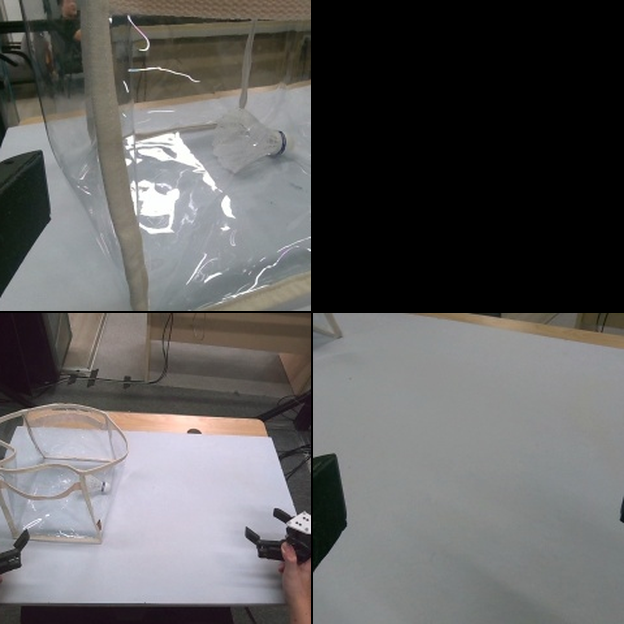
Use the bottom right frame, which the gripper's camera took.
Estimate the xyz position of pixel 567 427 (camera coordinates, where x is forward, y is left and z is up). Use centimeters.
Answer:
(24.2, -8.5, 3.5)

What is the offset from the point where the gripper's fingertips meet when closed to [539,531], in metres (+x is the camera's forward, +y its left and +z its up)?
(0.060, -0.037, -0.032)

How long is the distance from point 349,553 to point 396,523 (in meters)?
0.032

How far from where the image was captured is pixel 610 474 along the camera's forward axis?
0.203m

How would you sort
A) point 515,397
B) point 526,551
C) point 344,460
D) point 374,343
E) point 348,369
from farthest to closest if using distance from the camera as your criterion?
point 374,343
point 348,369
point 515,397
point 344,460
point 526,551

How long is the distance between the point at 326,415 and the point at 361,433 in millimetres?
50

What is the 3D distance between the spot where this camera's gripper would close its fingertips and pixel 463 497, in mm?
83

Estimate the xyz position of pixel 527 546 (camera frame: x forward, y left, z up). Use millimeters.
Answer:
(166, -35, -46)

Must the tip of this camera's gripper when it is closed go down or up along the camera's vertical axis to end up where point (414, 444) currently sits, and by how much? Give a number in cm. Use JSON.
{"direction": "up", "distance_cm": 2.6}

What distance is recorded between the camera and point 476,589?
0.150m

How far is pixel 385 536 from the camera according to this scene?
0.571 feet

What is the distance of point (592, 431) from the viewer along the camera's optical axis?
0.237 metres

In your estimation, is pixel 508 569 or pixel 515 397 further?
pixel 515 397

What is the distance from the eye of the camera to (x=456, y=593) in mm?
149

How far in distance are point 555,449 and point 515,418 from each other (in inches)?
1.99

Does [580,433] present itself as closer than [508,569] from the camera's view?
No

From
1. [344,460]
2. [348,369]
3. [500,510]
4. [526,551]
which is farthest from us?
[348,369]

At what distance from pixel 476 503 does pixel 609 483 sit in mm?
94

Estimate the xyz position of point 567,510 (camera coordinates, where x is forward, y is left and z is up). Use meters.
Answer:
(0.183, -0.064, -0.027)

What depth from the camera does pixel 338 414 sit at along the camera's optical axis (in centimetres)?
26.7

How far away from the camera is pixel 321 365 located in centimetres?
34.1

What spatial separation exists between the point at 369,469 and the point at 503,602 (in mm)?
137

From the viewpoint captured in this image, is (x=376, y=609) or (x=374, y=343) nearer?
(x=376, y=609)

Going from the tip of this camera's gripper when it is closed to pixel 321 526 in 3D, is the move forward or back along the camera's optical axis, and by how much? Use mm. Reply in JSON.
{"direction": "back", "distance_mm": 39}

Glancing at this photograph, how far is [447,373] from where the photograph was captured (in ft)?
1.039

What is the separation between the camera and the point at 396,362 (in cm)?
34.0

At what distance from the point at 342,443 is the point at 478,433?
11.6 cm
